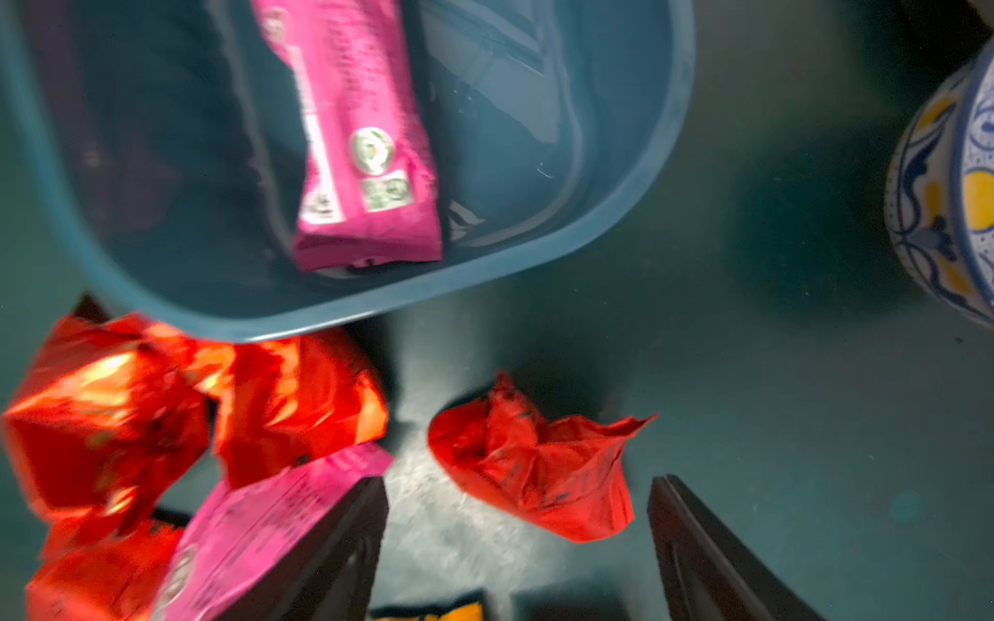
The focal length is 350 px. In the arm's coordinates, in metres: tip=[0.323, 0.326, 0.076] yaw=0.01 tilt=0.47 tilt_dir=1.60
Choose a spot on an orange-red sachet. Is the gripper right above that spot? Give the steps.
Orange-red sachet: at (540, 469)
Going straight down, the gripper lands at: (515, 481)
Error right in the image ≈ 0.008 m
Error up in the image ≈ 0.003 m
Image right, in the arm's axes = (cos(yaw), sin(yaw)) = (cos(0.01), sin(0.01)) = (1.000, 0.010)
Image up, in the arm's axes = (-sin(yaw), cos(yaw)) = (-0.010, 1.000)
Move = error right * image right + error up * image up = 0.008 * (1.000, 0.010) + 0.003 * (-0.010, 1.000) = (0.008, 0.003) m
New position = tip + move = (0.323, 0.326) + (0.008, 0.003) = (0.331, 0.329) m
Length of the move = sqrt(0.008^2 + 0.003^2) = 0.009 m
Lined up (within 0.02 m)? 0.009 < 0.02, so yes
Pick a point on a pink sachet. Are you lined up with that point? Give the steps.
Pink sachet: at (367, 216)
Going straight down, the gripper lands at: (515, 481)
Error right in the image ≈ -0.052 m
Error up in the image ≈ 0.082 m
Image right, in the arm's axes = (cos(yaw), sin(yaw)) = (cos(0.01), sin(0.01)) = (1.000, 0.010)
Image up, in the arm's axes = (-sin(yaw), cos(yaw)) = (-0.010, 1.000)
Move = error right * image right + error up * image up = -0.052 * (1.000, 0.010) + 0.082 * (-0.010, 1.000) = (-0.053, 0.081) m
New position = tip + move = (0.323, 0.326) + (-0.053, 0.081) = (0.270, 0.407) m
Length of the move = sqrt((-0.053)^2 + 0.081^2) = 0.097 m
Lined up (within 0.02 m)? 0.097 >= 0.02, so no
